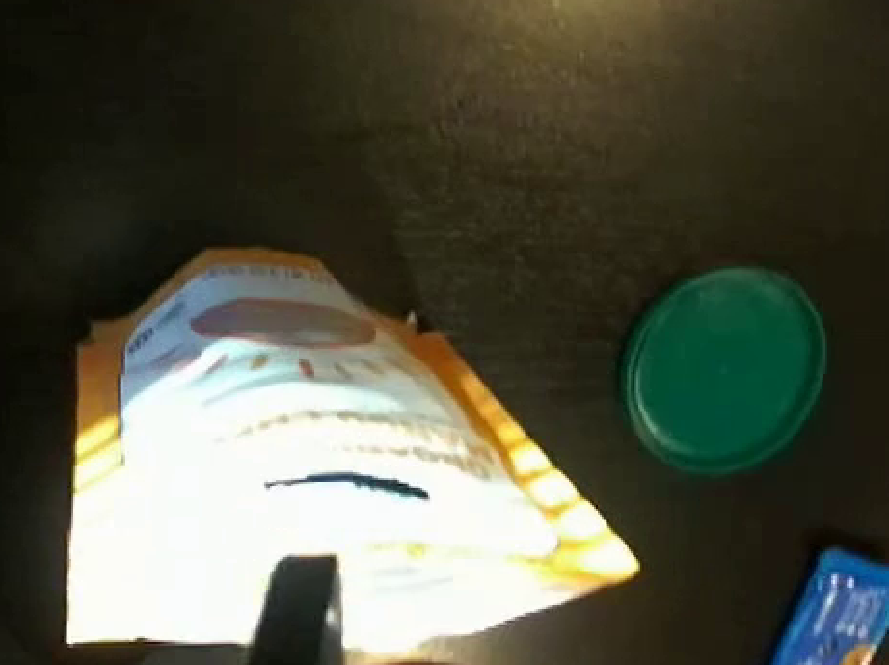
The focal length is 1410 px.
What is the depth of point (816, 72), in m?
0.538
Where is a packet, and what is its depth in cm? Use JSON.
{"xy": [294, 432], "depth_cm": 38.1}
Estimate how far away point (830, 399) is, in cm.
59.4
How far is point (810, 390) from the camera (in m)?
0.588
